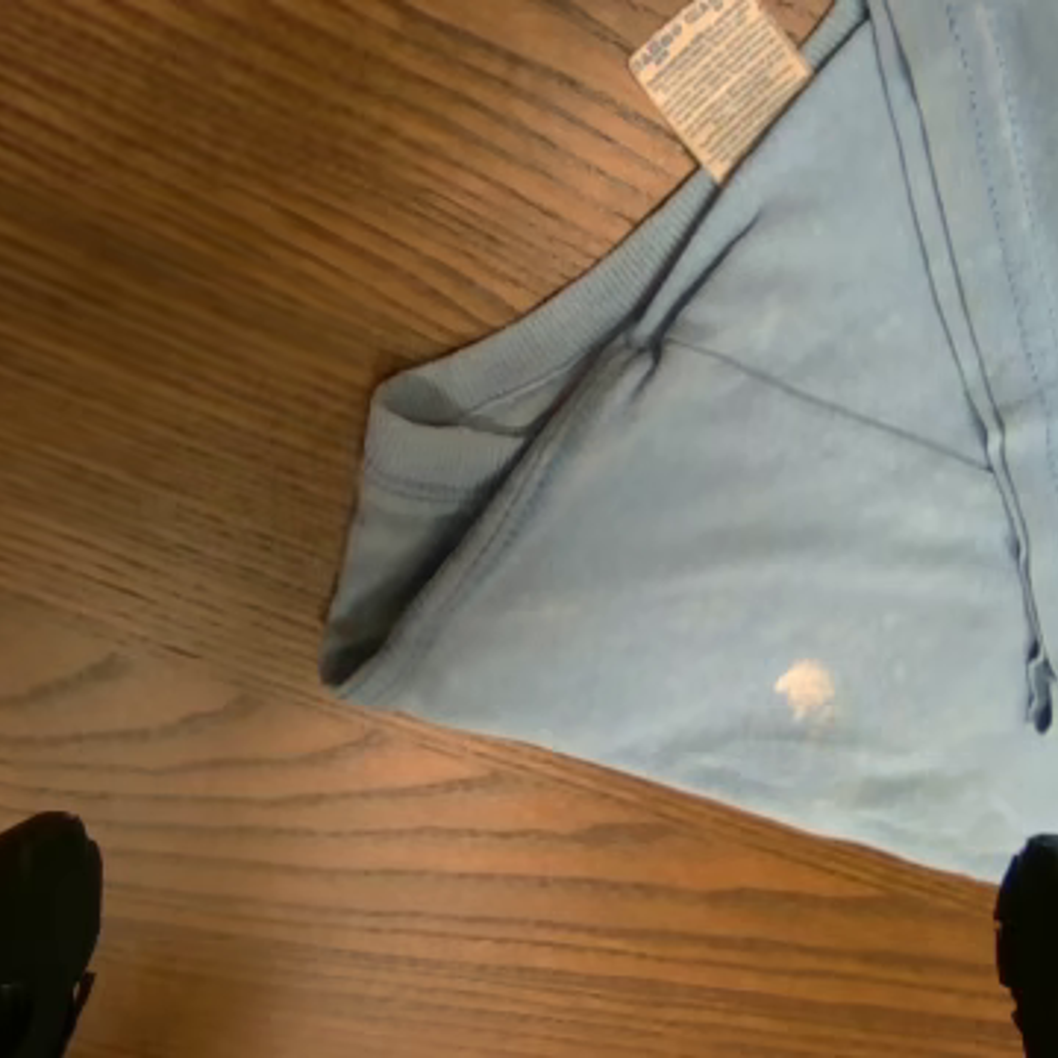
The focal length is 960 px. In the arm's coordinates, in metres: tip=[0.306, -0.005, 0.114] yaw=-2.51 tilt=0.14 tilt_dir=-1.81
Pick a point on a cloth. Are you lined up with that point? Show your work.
Cloth: at (927, 524)
Going straight down, the gripper lands at: (493, 491)
Error right in the picture ≈ 0.100 m
Error up in the picture ≈ -0.010 m
Picture right, in the arm's axes = (cos(yaw), sin(yaw)) = (cos(-2.51), sin(-2.51)) = (-0.807, -0.590)
Picture up, in the arm's axes = (-sin(yaw), cos(yaw)) = (0.590, -0.807)
Move = error right * picture right + error up * picture up = 0.100 * (-0.807, -0.590) + (-0.010) * (0.590, -0.807) = (-0.087, -0.051) m
Goal = tip + move = (0.306, -0.005) + (-0.087, -0.051) = (0.219, -0.056) m
Length of the move = sqrt((-0.087)^2 + (-0.051)^2) = 0.101 m
Lined up (within 0.02 m)? 0.101 >= 0.02, so no
